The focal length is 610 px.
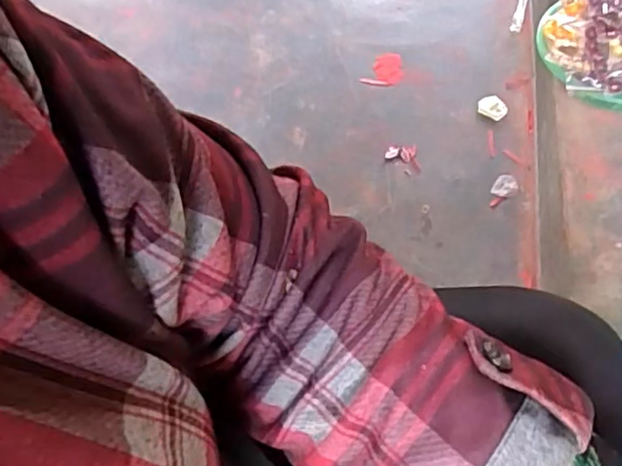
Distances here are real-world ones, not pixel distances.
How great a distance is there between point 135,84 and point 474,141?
0.838 m

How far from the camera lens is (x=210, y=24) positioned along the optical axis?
135.8 cm

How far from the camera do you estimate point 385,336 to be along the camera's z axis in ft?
0.969

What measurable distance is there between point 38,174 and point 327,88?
96.4 centimetres

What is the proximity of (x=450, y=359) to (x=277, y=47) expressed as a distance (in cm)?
104.9

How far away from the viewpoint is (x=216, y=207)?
10.17 inches

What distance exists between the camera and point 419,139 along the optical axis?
102.6 cm

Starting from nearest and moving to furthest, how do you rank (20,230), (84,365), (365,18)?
(20,230)
(84,365)
(365,18)

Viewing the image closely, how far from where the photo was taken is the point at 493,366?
0.285 m

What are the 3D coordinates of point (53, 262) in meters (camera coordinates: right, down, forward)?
(-0.075, 0.007, 0.205)

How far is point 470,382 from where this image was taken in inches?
11.13

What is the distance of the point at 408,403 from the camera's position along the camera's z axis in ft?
0.925

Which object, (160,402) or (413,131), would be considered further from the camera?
(413,131)

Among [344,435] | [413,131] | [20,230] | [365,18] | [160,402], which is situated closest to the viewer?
[20,230]

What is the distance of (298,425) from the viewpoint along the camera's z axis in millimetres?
299

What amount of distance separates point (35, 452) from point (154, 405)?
0.053 m

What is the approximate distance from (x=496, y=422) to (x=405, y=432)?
0.040 m

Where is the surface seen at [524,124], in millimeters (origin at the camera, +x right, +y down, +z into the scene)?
(373, -187, 995)

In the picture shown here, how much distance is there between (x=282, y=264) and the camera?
300 millimetres

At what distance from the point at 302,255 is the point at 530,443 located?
0.133m

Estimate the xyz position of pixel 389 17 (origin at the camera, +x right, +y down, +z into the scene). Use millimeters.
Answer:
(167, -456, 1231)

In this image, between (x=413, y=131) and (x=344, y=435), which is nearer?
(x=344, y=435)

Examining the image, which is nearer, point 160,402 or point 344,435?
point 160,402
